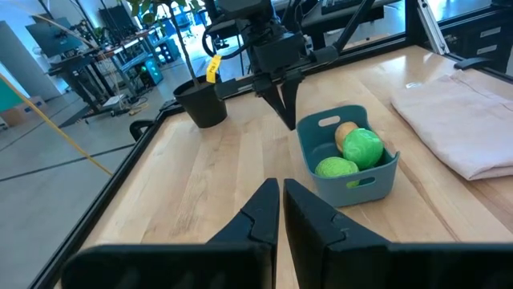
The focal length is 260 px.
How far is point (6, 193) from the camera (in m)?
2.952
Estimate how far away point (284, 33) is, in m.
0.341
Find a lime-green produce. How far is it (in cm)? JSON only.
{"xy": [333, 167], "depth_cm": 31.6}
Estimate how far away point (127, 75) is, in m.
4.452
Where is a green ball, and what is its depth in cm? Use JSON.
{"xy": [362, 141], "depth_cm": 32.8}
